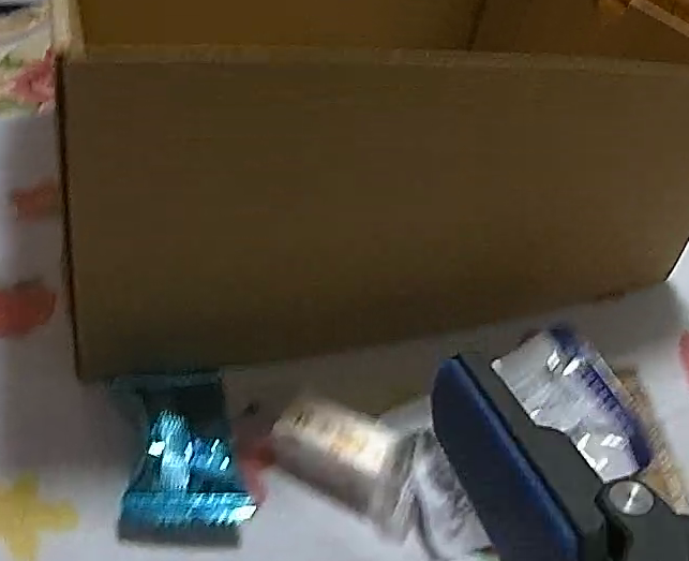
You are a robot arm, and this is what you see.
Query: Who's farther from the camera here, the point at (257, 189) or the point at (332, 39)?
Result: the point at (332, 39)
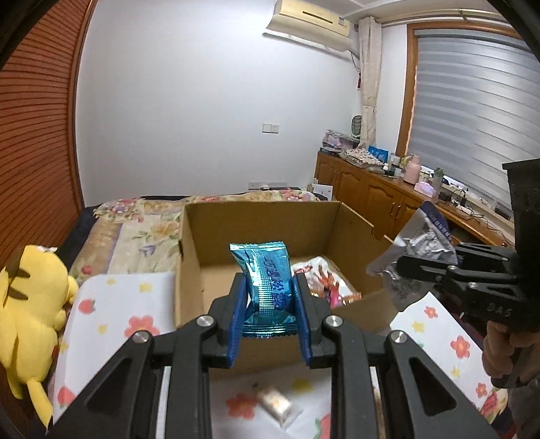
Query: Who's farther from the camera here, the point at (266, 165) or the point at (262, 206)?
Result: the point at (266, 165)
